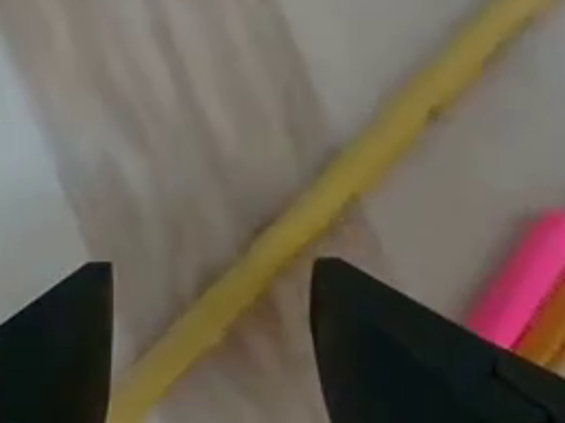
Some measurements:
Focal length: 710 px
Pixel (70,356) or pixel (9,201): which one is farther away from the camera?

Pixel (9,201)

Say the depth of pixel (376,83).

About 0.120 metres

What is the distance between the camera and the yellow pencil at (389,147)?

About 0.118 metres

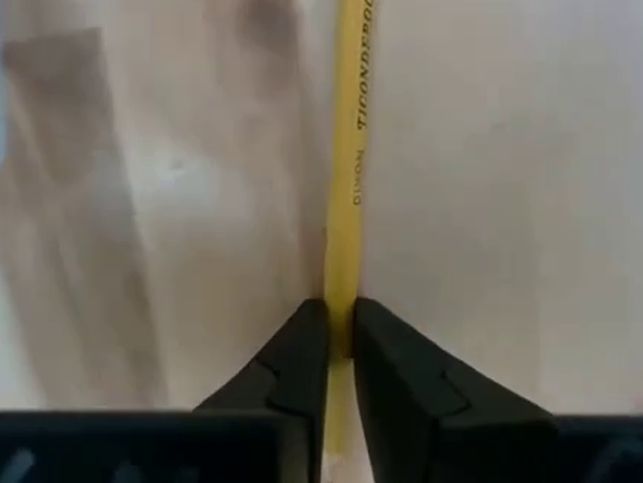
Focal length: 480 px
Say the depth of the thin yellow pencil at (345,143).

About 0.094 metres

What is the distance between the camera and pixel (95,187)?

About 0.099 metres

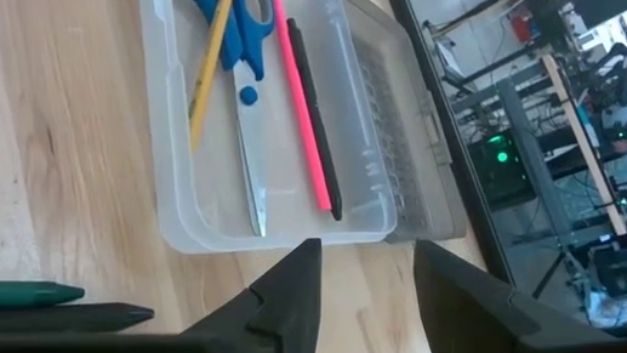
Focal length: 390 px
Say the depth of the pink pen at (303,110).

About 0.251 metres

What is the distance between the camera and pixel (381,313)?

About 0.260 metres

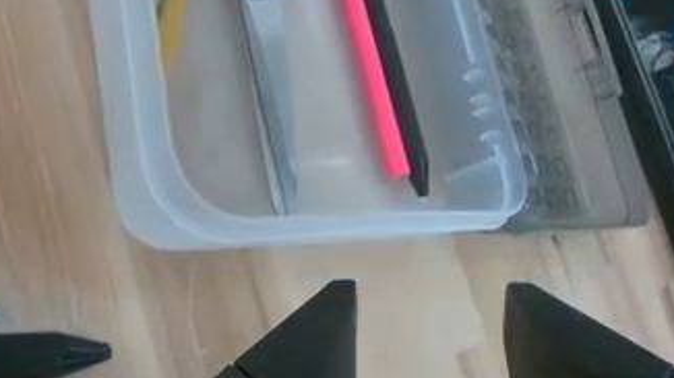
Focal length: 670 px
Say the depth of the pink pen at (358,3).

About 0.243 metres

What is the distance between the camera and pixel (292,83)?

About 0.218 metres

